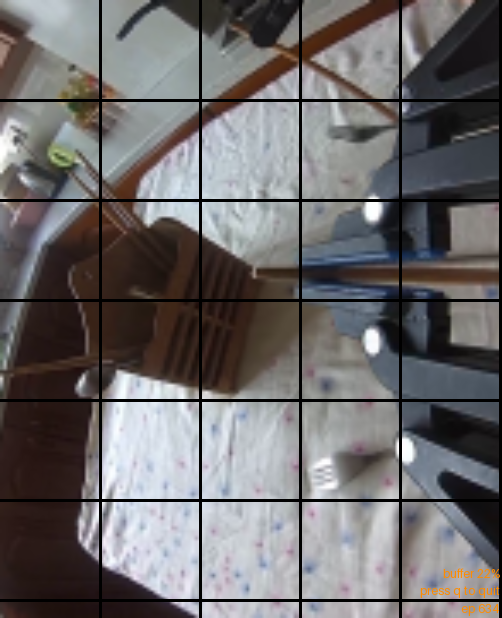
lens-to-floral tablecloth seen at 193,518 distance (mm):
344
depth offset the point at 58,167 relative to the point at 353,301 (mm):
1260
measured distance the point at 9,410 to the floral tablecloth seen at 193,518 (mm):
1023
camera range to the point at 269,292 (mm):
387
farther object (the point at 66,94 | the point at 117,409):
point at 66,94
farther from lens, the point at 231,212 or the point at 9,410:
point at 9,410
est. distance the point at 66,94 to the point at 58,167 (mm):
372
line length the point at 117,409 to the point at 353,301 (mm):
516
